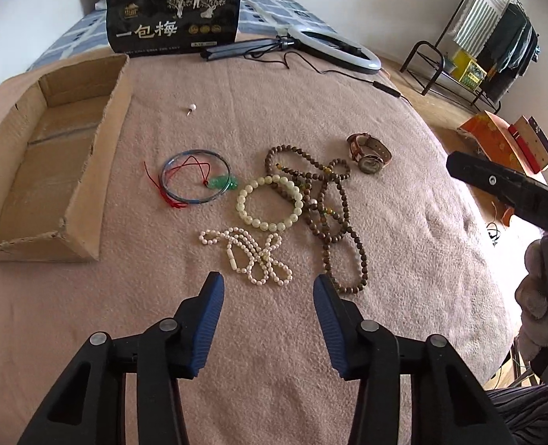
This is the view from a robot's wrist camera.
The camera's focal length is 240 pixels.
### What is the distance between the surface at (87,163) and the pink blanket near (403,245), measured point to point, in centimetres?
About 31.6 cm

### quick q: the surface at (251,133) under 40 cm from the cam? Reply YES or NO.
YES

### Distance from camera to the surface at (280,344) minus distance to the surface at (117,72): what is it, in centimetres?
About -5.0 cm

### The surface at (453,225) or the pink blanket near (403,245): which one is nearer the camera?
The pink blanket near (403,245)

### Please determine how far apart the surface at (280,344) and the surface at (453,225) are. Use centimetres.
About 30.8 cm

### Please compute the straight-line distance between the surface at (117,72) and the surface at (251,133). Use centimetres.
About 20.9 cm

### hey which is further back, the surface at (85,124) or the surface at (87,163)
The surface at (85,124)

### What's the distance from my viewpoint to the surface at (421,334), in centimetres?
About 20.6 cm

